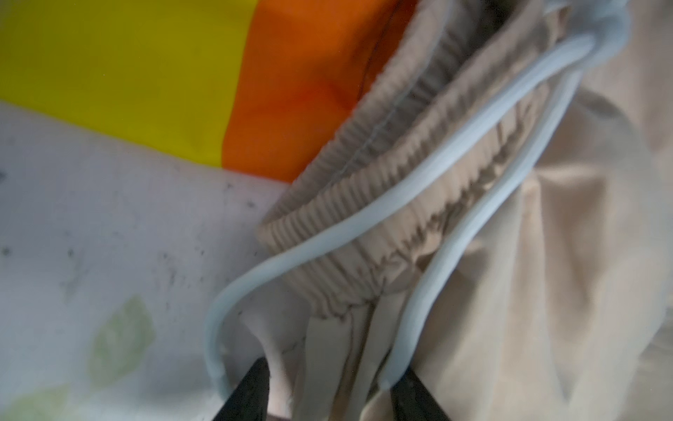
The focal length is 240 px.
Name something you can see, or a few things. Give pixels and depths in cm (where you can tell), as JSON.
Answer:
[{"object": "white drawstring", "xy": [364, 218]}, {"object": "rainbow-striped shorts", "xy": [237, 91], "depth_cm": 6.4}]

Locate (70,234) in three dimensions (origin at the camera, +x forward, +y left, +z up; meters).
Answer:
(0.070, 0.077, -0.002)

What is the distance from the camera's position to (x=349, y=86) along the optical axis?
74 mm

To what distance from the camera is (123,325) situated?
79 millimetres

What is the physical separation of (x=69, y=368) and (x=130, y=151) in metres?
0.069

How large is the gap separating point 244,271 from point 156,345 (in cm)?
3.8

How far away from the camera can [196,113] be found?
64 mm

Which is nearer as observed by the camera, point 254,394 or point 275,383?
point 254,394

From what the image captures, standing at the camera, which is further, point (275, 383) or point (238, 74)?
point (275, 383)

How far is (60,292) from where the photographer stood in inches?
2.83

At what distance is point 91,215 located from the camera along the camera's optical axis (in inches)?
2.79

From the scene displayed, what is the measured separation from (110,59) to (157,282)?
60 mm

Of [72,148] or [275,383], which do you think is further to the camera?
[275,383]

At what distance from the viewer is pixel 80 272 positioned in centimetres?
7.3

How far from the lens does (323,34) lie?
0.063 metres

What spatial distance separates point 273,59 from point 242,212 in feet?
0.148

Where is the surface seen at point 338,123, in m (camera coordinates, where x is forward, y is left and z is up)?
(0.076, -0.003, 0.031)

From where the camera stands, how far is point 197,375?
0.089 m
